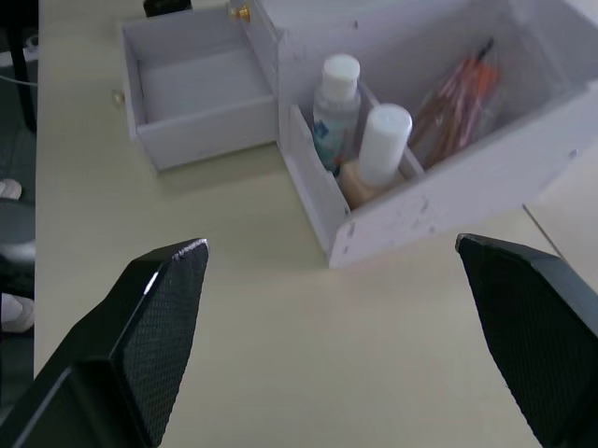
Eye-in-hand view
Q1. Calculate the distance from pixel <8, 273> to pixel <496, 205>. Measure in millimeters. Use a full sentence.
A1. The distance of pixel <8, 273> from pixel <496, 205> is about 502 mm.

Q2. Which is farther out, pixel <576, 47> or pixel <573, 318>? Use a full sentence.
A2. Measured from the camera, the farther of pixel <576, 47> and pixel <573, 318> is pixel <576, 47>.

Q3. does the camera sit more than 100 mm from pixel <496, 205>
Answer yes or no.
A3. yes

Q4. Given pixel <471, 59> and pixel <390, 117>, return the one closer to the camera. Use a full sentence.
A4. Looking at pixel <471, 59> and pixel <390, 117>, the camera sits closer to pixel <390, 117>.

